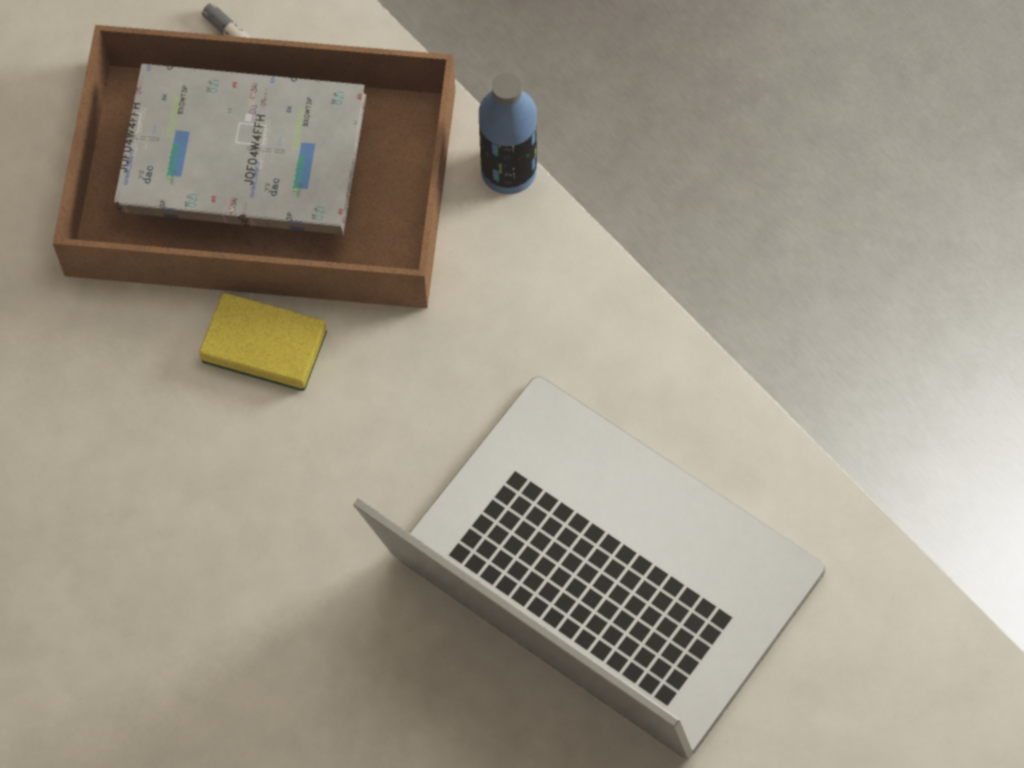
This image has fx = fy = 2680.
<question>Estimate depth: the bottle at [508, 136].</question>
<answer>Approximately 2.71 m</answer>
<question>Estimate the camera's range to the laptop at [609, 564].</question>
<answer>Approximately 2.63 m</answer>
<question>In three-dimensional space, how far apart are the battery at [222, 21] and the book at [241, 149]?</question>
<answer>Approximately 0.20 m</answer>
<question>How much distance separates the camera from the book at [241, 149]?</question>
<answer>Approximately 2.76 m</answer>
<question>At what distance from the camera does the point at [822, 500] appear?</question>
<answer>Approximately 2.67 m</answer>
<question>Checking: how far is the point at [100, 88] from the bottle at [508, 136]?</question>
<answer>Approximately 0.46 m</answer>
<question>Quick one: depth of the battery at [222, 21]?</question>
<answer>Approximately 2.89 m</answer>
